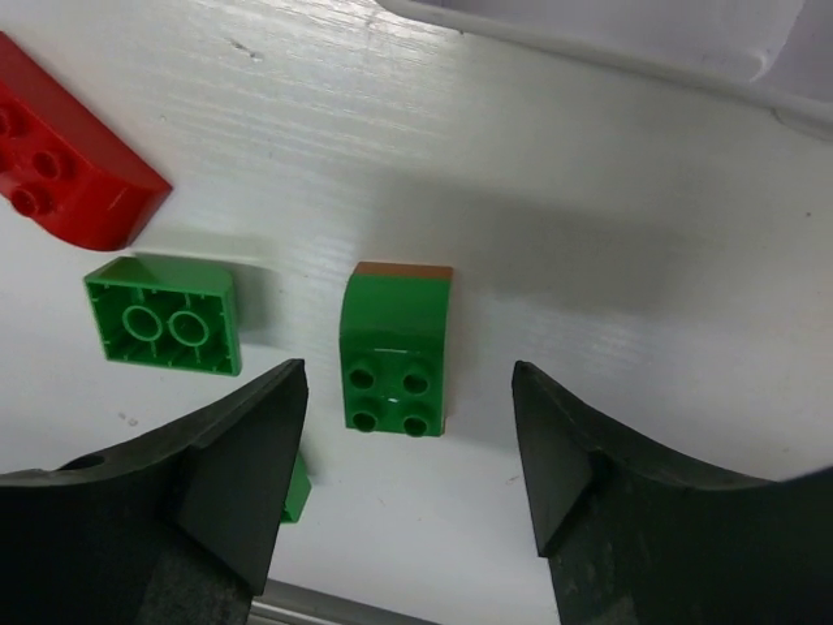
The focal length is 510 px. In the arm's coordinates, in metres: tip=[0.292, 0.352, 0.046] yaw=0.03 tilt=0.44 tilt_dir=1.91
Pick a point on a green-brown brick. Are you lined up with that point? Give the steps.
Green-brown brick: pixel (397, 344)
Spot straight below the gripper: (408, 371)
Gap right in the picture ≈ -0.004 m
Gap up in the picture ≈ 0.008 m
Picture right, in the arm's axes = (cos(yaw), sin(yaw)) = (cos(0.03), sin(0.03)) = (1.000, 0.030)
Picture up, in the arm's axes = (-sin(yaw), cos(yaw)) = (-0.030, 1.000)
Move = gap right × picture right + gap up × picture up = -0.004 × (1.000, 0.030) + 0.008 × (-0.030, 1.000) = (-0.004, 0.008) m
Target = tip + move = (0.292, 0.352) + (-0.004, 0.008) = (0.288, 0.360) m
Length of the move = √((-0.004)² + 0.008²) = 0.009 m
Lined up (within 0.02 m)? 0.009 < 0.02, so yes
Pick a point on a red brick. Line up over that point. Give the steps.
Red brick: pixel (65, 182)
Spot straight below the gripper: (408, 371)
Gap right in the picture ≈ -0.105 m
Gap up in the picture ≈ 0.050 m
Picture right, in the arm's axes = (cos(yaw), sin(yaw)) = (cos(0.03), sin(0.03)) = (1.000, 0.030)
Picture up, in the arm's axes = (-sin(yaw), cos(yaw)) = (-0.030, 1.000)
Move = gap right × picture right + gap up × picture up = -0.105 × (1.000, 0.030) + 0.050 × (-0.030, 1.000) = (-0.106, 0.047) m
Target = tip + move = (0.292, 0.352) + (-0.106, 0.047) = (0.186, 0.399) m
Length of the move = √((-0.106)² + 0.047²) = 0.116 m
Lined up already (within 0.02 m)? 0.116 ≥ 0.02, so no
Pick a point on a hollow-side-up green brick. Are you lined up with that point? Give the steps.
Hollow-side-up green brick: pixel (164, 317)
Spot straight below the gripper: (408, 371)
Gap right in the picture ≈ -0.081 m
Gap up in the picture ≈ 0.008 m
Picture right, in the arm's axes = (cos(yaw), sin(yaw)) = (cos(0.03), sin(0.03)) = (1.000, 0.030)
Picture up, in the arm's axes = (-sin(yaw), cos(yaw)) = (-0.030, 1.000)
Move = gap right × picture right + gap up × picture up = -0.081 × (1.000, 0.030) + 0.008 × (-0.030, 1.000) = (-0.081, 0.006) m
Target = tip + move = (0.292, 0.352) + (-0.081, 0.006) = (0.211, 0.358) m
Length of the move = √((-0.081)² + 0.006²) = 0.081 m
Lined up (within 0.02 m)? 0.081 ≥ 0.02, so no
